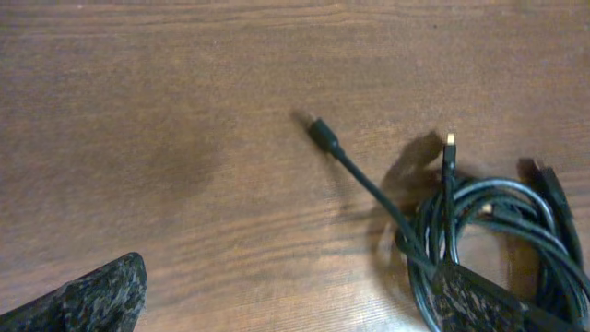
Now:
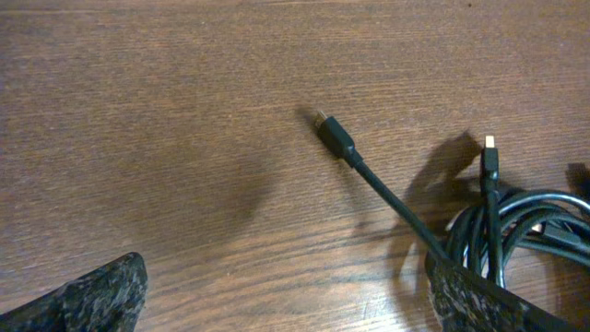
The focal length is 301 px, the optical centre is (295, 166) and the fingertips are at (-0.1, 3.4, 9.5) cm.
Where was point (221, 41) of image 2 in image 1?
[229, 57]
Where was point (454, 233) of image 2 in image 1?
[419, 215]
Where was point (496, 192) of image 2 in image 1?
[453, 180]
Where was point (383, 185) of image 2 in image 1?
[363, 176]
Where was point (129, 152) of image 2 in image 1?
[155, 147]
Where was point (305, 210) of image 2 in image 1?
[299, 195]
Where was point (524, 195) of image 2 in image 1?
[475, 182]
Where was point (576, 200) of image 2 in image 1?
[519, 186]
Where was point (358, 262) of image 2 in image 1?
[342, 237]
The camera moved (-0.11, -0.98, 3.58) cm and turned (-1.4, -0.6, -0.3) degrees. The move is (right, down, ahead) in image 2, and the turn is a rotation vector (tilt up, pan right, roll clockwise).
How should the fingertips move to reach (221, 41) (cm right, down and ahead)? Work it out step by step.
In image 1: (229, 57)
Lens distortion: small
Without the rotation = (229, 57) rotated by (1.4, 0.6, 0.3) degrees = (232, 49)
Parallax in x = 232 − 221 = 11 px
Pixels from centre = 232 − 295 = -63 px
Depth = (focal length × move right − pixels from centre × move ahead) ÷ parallax = (301 × (-0.11) − (-63) × 3.58) ÷ 11 = (-33.11 − (-225.54)) ÷ 11 = 192.43 ÷ 11 = 17.5 cm
Right of the camera = (x − centre x) × depth ÷ focal length = (221 − 295) × 17.5 ÷ 301 = -4.3 cm
Down from the camera = (y − centre y) × depth ÷ focal length = (41 − 166) × 17.5 ÷ 301 = -7.3 cm
Offset = (right, down, depth) − fingertips = (-4.3, -7.3, 17.5) − (-0.1, 3.4, 9.5) = (-4.2, -10.7, 8.0) cm
Between the fingers? no
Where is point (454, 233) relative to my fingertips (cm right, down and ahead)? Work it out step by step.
In image 1: (419, 215)
Lens distortion: small
Without the rotation = (419, 215) rotated by (1.4, 0.6, 0.3) degrees = (422, 208)
Parallax in x = 422 − 454 = -32 px
Pixels from centre = 422 − 295 = 127 px
Depth = (focal length × move right − pixels from centre × move ahead) ÷ parallax = (301 × (-0.11) − 127 × 3.58) ÷ (-32) = (-33.11 − 454.66) ÷ (-32) = -487.77 ÷ (-32) = 15.2 cm
Right of the camera = (x − centre x) × depth ÷ focal length = (454 − 295) × 15.2 ÷ 301 = 8.0 cm
Down from the camera = (y − centre y) × depth ÷ focal length = (233 − 166) × 15.2 ÷ 301 = 3.4 cm
Offset = (right, down, depth) − fingertips = (8.0, 3.4, 15.2) − (-0.1, 3.4, 9.5) = (8.1, 0.0, 5.7) cm
Between the fingers? no
